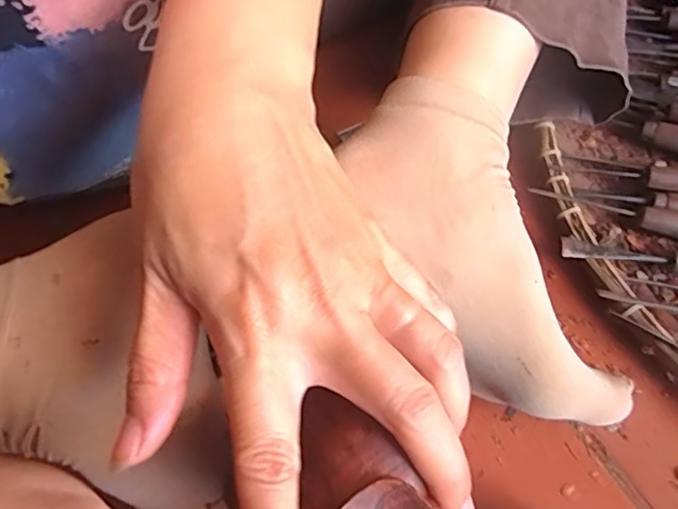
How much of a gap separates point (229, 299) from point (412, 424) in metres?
0.064

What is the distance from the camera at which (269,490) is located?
16.2cm

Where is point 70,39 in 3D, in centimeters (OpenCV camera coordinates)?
(-10.3, -8.3, 23.2)

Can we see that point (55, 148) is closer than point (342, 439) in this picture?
No

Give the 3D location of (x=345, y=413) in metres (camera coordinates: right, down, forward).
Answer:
(0.003, 0.053, 0.190)

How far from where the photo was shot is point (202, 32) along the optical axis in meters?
0.183

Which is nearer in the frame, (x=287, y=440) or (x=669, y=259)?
(x=287, y=440)

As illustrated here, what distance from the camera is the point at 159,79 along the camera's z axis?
18.3 cm

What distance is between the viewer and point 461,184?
0.274 m

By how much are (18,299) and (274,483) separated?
0.144 metres

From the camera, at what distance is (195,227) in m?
0.170

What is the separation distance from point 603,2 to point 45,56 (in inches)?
14.03

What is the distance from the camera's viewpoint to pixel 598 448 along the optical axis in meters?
0.325

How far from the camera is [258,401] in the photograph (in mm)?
167

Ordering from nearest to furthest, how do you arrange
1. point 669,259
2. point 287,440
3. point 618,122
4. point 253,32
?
1. point 287,440
2. point 253,32
3. point 669,259
4. point 618,122

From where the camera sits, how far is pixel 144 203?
7.07 inches

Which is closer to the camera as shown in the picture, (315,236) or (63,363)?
(315,236)

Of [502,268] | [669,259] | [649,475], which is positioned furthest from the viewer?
[669,259]

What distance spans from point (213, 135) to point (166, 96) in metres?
0.022

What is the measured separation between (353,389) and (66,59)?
17.7cm

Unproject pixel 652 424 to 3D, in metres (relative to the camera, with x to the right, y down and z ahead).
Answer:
(0.187, 0.101, 0.330)

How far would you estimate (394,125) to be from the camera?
0.281m

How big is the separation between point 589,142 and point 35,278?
0.379 m
